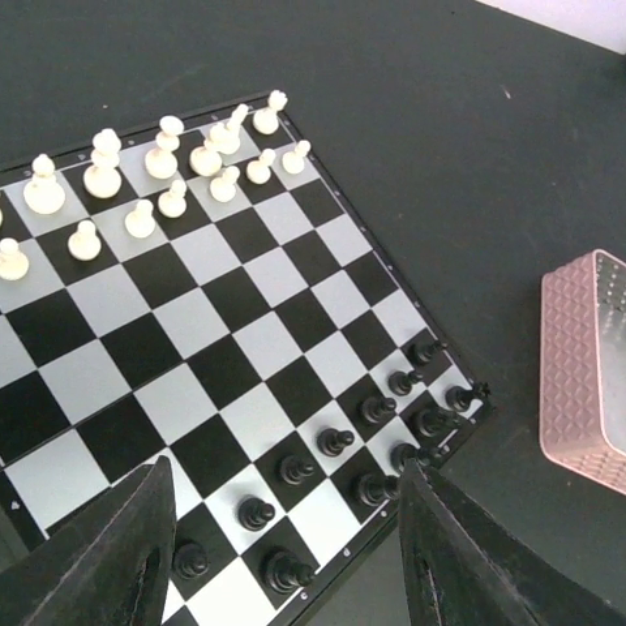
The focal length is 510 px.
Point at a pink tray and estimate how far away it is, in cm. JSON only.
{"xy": [621, 338], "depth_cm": 45.8}
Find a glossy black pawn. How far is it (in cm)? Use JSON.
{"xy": [331, 440], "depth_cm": 27.6}
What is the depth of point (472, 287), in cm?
40.6
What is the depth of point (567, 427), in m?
0.356
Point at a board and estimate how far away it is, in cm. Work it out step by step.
Location: (236, 333)
Edges: (65, 204), (328, 587)
Apparent size = √((328 − 65)² + (587 − 204)²) = 465 px
Real size ≈ 24.3 cm
Distance = focal length × real size / apparent size = 510 × 24.3 / 465 = 26.7 cm
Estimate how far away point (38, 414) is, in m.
0.233
